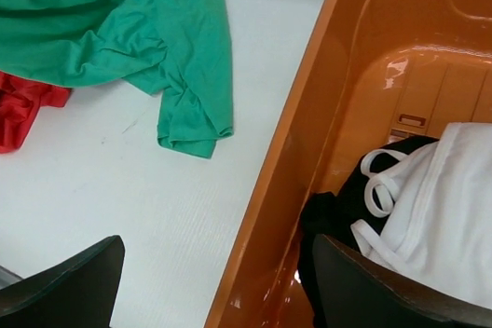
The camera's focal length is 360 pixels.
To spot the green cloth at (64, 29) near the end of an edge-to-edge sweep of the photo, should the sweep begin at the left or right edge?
right
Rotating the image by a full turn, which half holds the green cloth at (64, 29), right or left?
left
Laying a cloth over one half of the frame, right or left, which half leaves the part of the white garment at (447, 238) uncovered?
left
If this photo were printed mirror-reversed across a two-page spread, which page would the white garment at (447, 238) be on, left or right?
left
